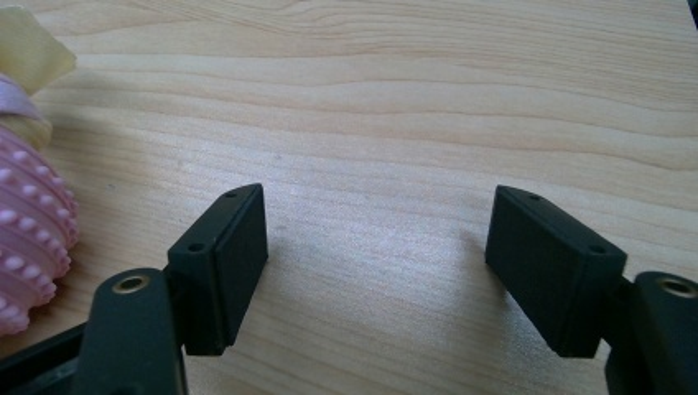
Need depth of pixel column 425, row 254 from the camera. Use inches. 4.1 inches
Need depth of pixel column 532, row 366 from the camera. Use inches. 3.5 inches
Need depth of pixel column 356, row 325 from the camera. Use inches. 3.7 inches
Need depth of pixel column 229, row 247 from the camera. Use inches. 2.6 inches
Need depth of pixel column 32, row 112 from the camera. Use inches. 3.6 inches
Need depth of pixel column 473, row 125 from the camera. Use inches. 5.0 inches
